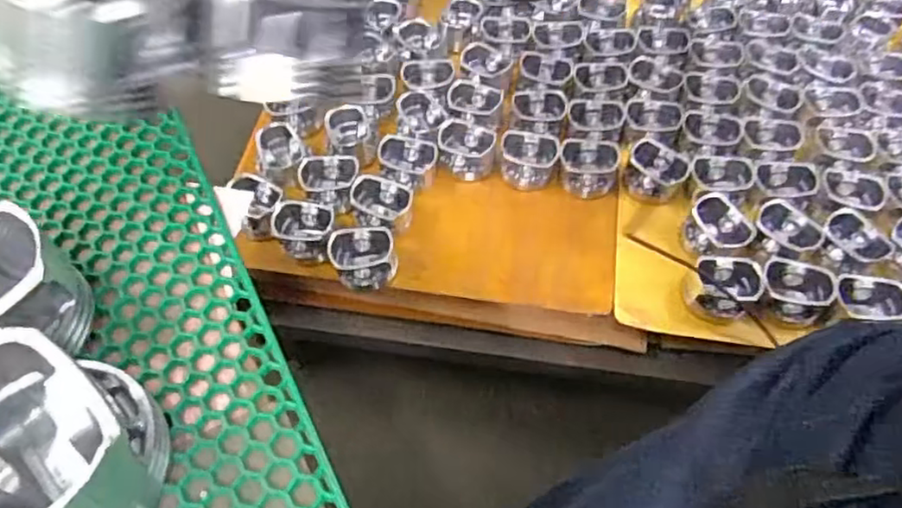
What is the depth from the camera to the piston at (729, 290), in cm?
74.2
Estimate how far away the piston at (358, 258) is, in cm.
77.4
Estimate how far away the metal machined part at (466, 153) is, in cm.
86.9
